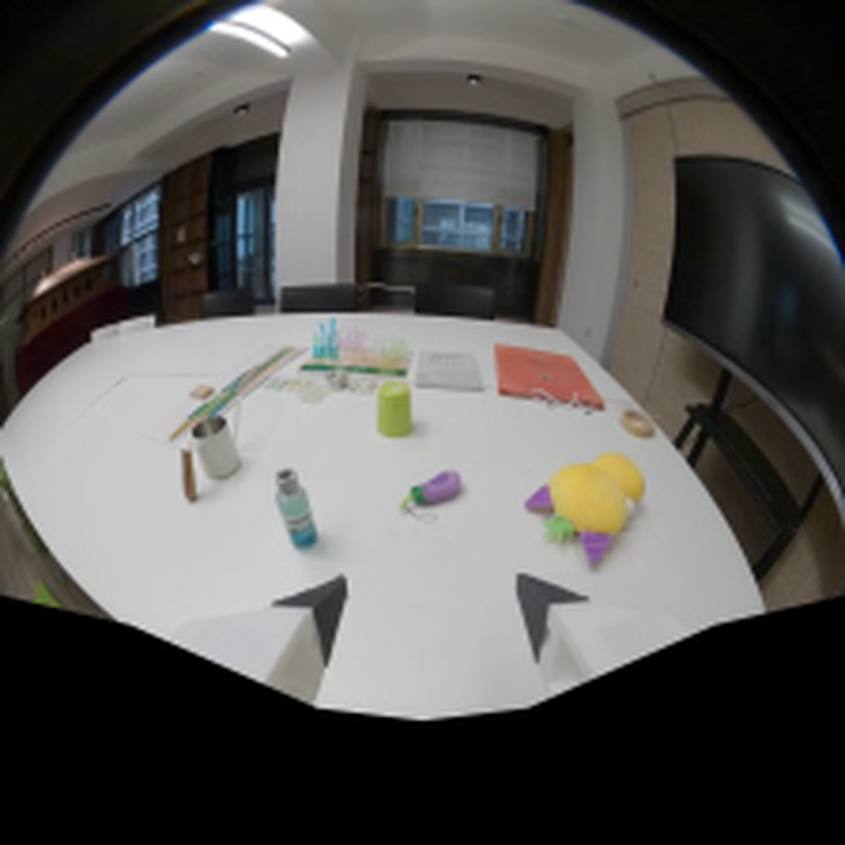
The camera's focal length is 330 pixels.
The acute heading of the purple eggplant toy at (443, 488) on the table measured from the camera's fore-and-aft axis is 62 degrees.
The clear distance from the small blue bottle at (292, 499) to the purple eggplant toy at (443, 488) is 5.2 in.
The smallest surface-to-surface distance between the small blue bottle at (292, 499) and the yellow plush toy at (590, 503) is 11.8 in.
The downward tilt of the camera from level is 32 degrees.
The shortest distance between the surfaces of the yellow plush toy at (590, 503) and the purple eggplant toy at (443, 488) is 4.3 in.
